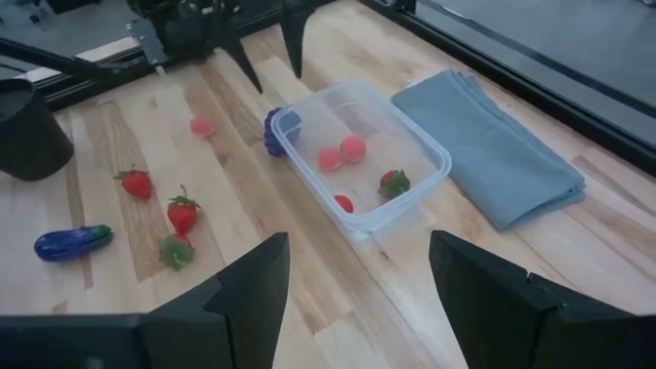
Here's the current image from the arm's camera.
Quick check: how far is the pink fruit at x=354, y=147 from the red strawberry at x=395, y=182? Answer in millimeters. Just the number.
Answer: 78
Can you estimate how wide the pink fruit at x=354, y=147 actually is? Answer in millimeters. Just the number.
Answer: 32
